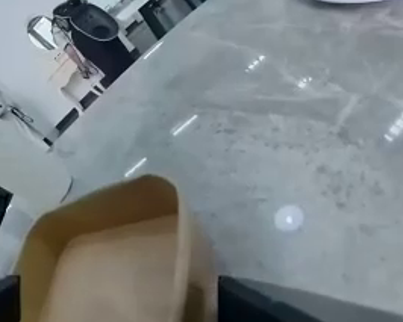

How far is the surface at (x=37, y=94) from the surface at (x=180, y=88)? 333.0 cm
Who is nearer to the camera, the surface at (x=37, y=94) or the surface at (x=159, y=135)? The surface at (x=159, y=135)
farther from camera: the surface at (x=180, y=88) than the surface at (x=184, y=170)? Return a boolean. True
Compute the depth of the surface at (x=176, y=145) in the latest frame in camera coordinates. 21.8 cm
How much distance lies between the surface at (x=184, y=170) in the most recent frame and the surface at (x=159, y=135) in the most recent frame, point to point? 6.5 cm
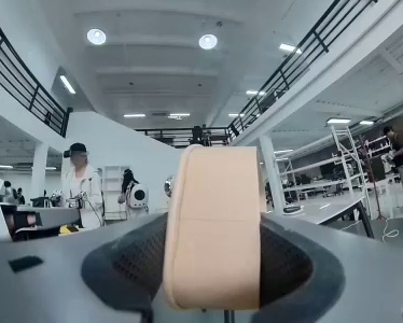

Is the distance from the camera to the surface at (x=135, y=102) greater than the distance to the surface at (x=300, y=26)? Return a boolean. True
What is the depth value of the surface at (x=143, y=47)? 457.2 cm
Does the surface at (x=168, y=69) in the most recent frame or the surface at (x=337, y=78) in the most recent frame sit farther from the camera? The surface at (x=168, y=69) in the most recent frame
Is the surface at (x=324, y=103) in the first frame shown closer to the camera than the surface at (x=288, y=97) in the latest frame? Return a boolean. True
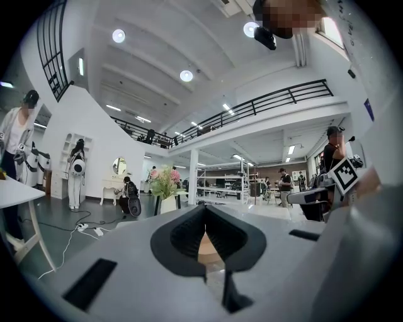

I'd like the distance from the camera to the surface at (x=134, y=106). 507.4 cm
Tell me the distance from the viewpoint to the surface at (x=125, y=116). 542.8 cm
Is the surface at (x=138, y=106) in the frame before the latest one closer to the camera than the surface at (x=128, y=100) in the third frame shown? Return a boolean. False
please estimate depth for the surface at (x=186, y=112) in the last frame 508.7 cm
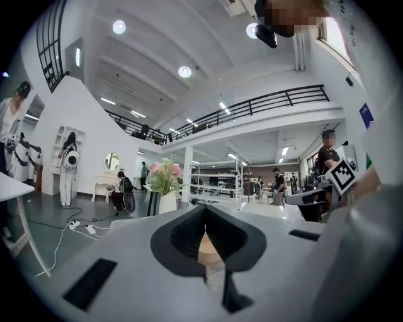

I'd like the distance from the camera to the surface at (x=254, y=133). 247.1 cm
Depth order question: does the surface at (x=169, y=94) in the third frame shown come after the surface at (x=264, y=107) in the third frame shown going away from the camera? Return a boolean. True
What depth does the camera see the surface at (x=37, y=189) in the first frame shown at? 23.9 cm
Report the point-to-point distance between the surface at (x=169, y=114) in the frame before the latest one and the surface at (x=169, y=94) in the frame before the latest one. 166.8 cm
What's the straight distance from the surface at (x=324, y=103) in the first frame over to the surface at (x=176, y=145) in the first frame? 12.6 cm
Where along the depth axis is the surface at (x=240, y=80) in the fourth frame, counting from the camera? 310.3 cm
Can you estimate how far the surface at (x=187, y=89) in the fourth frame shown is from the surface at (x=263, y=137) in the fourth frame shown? 472.1 cm
